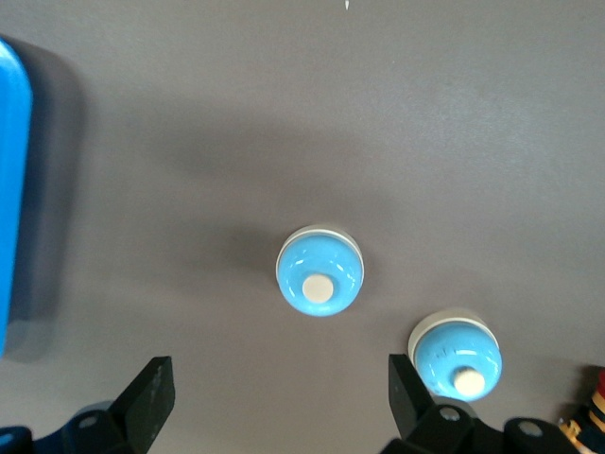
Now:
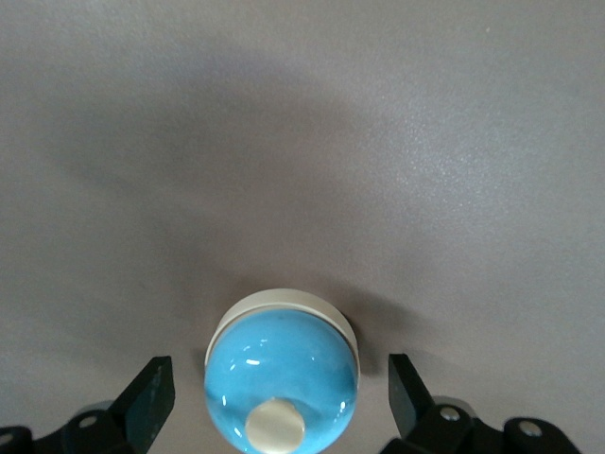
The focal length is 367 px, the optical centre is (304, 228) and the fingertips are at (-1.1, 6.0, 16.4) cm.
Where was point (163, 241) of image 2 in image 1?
[240, 209]
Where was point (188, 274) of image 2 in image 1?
[258, 225]
